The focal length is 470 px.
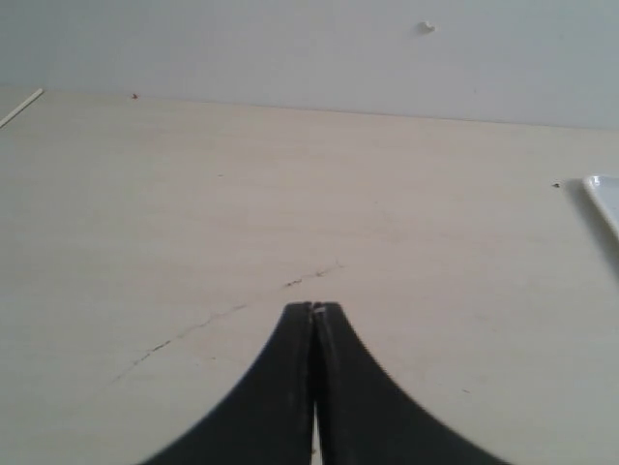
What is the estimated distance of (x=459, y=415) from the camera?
29.0cm

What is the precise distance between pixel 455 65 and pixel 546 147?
0.155 m

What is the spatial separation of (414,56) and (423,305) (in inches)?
14.25

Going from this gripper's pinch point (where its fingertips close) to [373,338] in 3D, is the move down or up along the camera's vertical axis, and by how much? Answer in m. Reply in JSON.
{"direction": "down", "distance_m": 0.058}

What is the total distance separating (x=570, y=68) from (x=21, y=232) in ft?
2.101

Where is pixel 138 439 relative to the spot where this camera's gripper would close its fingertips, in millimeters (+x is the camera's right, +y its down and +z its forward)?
(-97, 97, 152)

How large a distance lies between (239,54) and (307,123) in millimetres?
121

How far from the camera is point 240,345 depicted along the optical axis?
327 mm

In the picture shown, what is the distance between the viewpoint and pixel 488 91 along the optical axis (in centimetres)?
63.2

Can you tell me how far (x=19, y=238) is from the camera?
40.1cm

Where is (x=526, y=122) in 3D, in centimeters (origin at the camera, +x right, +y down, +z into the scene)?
(30.0, -12.0, 65.7)

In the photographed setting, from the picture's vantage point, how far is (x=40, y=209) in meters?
0.435

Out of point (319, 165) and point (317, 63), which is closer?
point (319, 165)

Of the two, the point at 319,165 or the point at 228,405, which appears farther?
the point at 319,165

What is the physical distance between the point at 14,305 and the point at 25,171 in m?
0.191

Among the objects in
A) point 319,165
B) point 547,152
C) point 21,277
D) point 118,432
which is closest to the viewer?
point 118,432

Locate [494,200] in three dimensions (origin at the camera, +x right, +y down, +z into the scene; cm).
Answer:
(19.4, -1.1, 49.7)

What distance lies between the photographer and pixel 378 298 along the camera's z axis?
0.367 meters

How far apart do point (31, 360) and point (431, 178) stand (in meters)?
0.404

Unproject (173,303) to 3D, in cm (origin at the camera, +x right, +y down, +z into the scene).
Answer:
(-9.9, 6.8, 35.1)

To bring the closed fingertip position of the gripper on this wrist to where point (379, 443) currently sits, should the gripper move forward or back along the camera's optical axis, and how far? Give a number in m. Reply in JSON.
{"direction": "back", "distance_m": 0.057}

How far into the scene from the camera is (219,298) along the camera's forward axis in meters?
0.355

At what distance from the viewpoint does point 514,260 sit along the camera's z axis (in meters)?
0.420

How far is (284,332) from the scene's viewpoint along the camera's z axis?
0.321 ft

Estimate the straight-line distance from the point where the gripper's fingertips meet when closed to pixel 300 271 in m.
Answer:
0.268

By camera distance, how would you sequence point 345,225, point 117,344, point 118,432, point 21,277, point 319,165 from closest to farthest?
point 118,432 < point 117,344 < point 21,277 < point 345,225 < point 319,165

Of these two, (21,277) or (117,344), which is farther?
(21,277)
